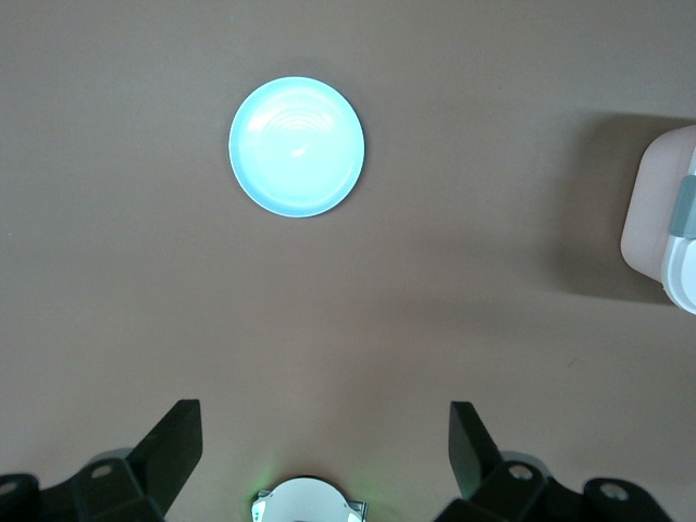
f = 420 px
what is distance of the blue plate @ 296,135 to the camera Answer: Around 57.8 cm.
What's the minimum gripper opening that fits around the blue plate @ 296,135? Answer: About 18.4 cm, judging by the image.
